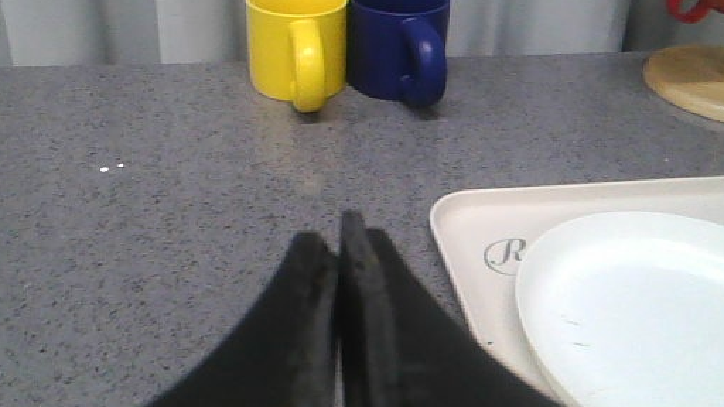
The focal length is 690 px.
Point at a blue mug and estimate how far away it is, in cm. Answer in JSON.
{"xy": [396, 16], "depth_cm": 56.6}
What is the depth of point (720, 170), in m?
0.514
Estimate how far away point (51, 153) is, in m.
0.522
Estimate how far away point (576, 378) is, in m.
0.344
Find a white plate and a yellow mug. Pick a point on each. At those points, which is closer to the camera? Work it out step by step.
White plate: at (654, 313), depth ≈ 38.2 cm
Yellow mug: at (296, 16), depth ≈ 56.2 cm
Comparison: 38.2 < 56.2
Closer: white plate
